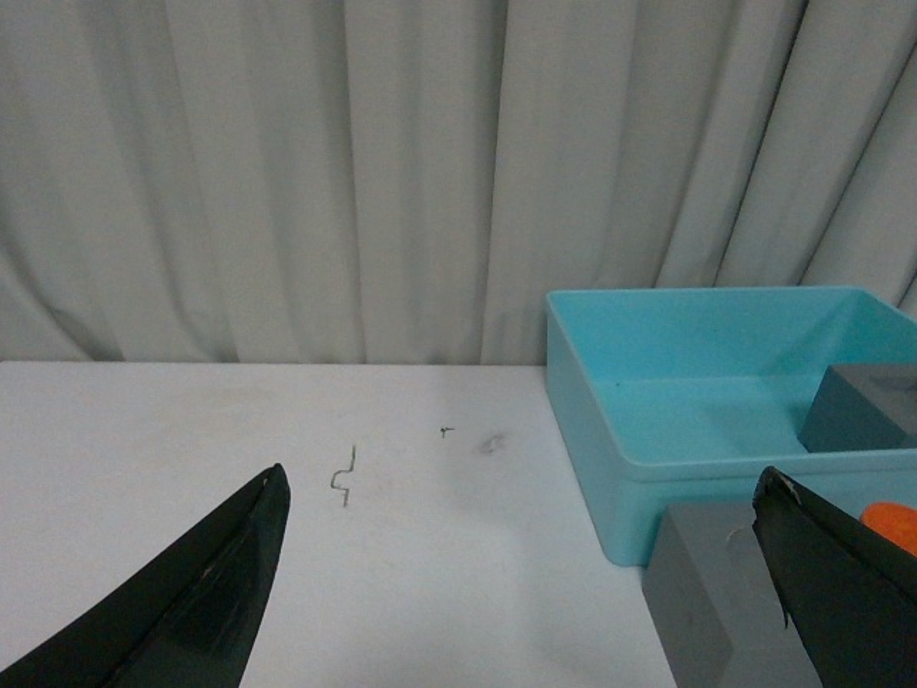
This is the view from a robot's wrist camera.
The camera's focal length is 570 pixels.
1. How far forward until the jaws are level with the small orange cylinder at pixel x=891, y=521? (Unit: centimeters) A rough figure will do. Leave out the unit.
16
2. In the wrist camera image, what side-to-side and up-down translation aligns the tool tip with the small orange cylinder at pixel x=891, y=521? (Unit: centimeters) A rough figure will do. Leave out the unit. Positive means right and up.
[24, -18]
